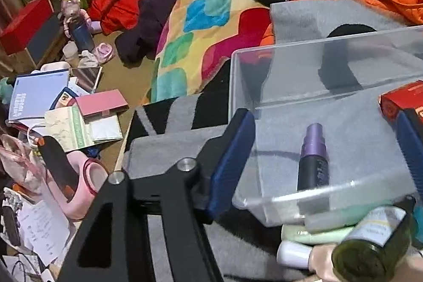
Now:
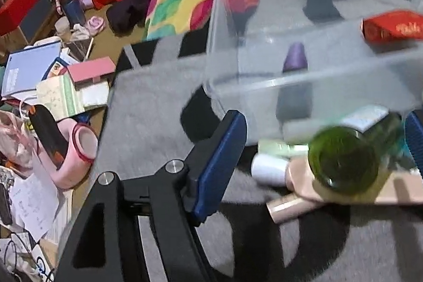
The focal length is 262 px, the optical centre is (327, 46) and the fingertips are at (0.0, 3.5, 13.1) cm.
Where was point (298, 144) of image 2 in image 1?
[319, 233]
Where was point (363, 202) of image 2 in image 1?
out of view
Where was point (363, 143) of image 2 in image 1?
[381, 256]
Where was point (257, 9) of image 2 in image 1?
[272, 75]
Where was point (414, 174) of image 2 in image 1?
out of view
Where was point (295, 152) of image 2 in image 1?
[316, 240]
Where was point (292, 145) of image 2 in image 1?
[313, 234]
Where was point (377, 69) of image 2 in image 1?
[397, 175]
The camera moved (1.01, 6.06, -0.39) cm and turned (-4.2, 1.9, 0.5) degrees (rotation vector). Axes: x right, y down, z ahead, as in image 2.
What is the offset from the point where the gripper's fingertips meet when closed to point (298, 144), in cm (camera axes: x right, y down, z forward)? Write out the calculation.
Match in image 1: (319, 233)
Lens distortion: too large to triangulate
Depth ≈ 17.9 cm
Right of the camera ≈ -2.1 cm
Down from the camera ≈ 7.1 cm
From the fingertips = (right, down, depth) - fingertips = (-2.1, 7.1, 17.9) - (0.0, 3.5, 13.1) = (-2.1, 3.6, 4.8) cm
Between the fingers? no
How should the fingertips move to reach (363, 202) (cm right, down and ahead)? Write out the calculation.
Match in image 1: out of view, so can't triangulate
Depth ≈ 13.6 cm
Right of the camera ≈ 2.2 cm
Down from the camera ≈ 9.4 cm
From the fingertips = (right, down, depth) - fingertips = (2.2, 9.4, 13.6) - (0.0, 3.5, 13.1) = (2.2, 5.9, 0.5) cm
Between the fingers? no
